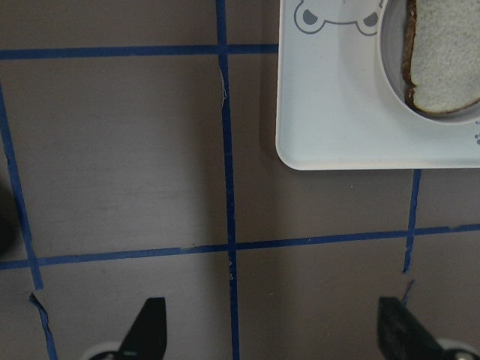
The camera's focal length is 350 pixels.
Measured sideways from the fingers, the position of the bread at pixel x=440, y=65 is 0.199 m to the right.
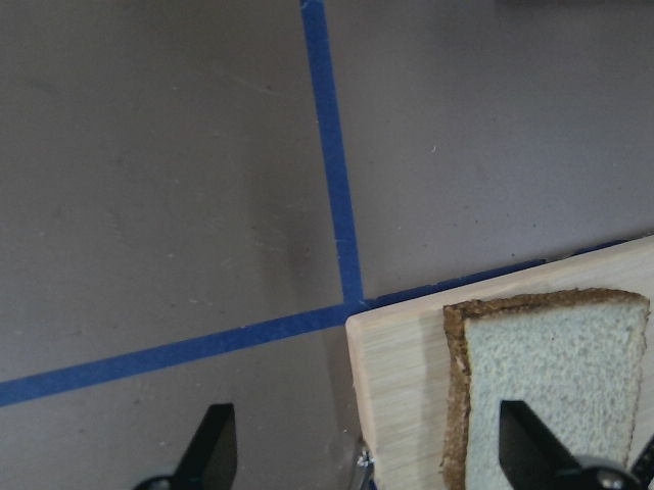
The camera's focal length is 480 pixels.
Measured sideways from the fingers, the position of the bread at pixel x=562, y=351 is 0.099 m to the right.
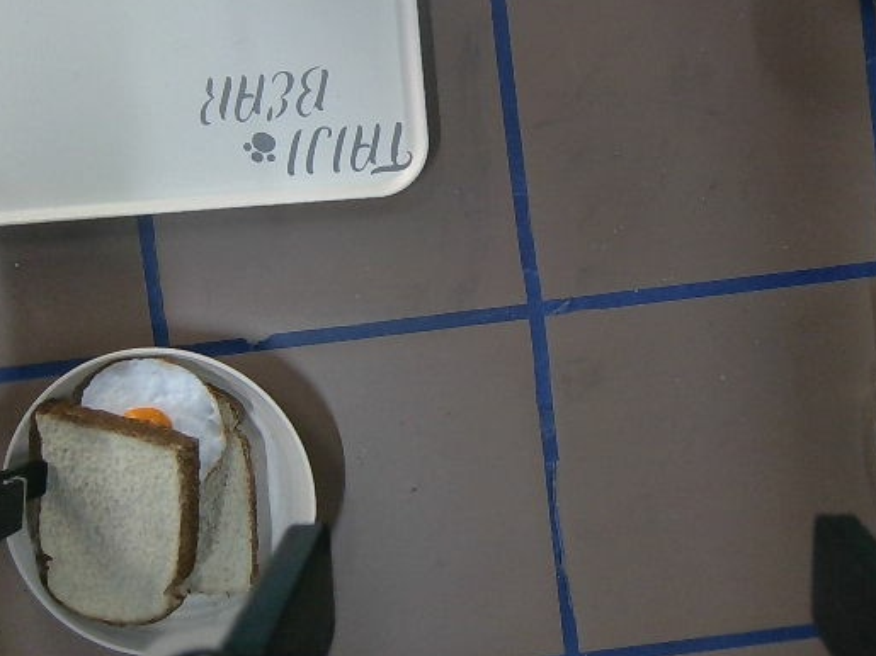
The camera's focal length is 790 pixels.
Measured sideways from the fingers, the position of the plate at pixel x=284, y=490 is 0.160 m to the left.
